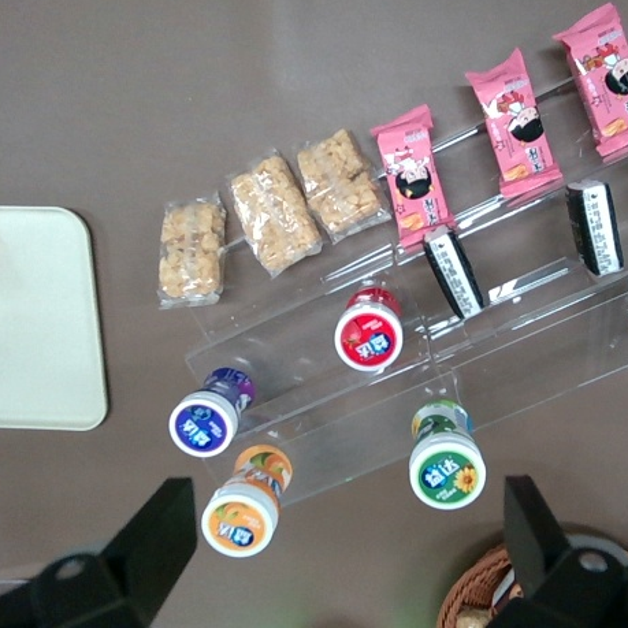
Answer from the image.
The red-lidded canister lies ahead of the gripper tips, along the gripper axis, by 27.1 centimetres.
